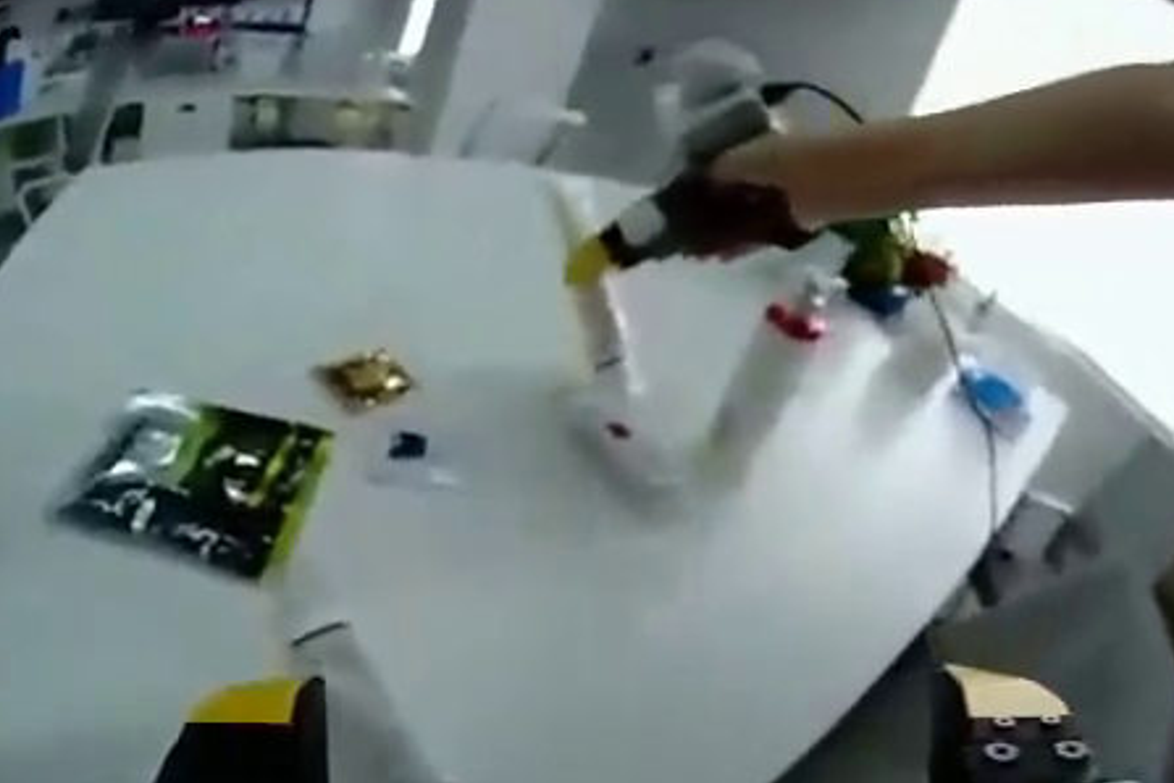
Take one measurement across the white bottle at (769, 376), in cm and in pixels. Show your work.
Actual size: about 4.7 cm
Edge pixels: (741, 363), (798, 390)
Size in the image = sqrt((798 - 741)^2 + (390 - 363)^2) = 63 px
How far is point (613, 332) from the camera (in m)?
0.416
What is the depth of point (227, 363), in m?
0.337
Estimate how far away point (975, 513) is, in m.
0.524
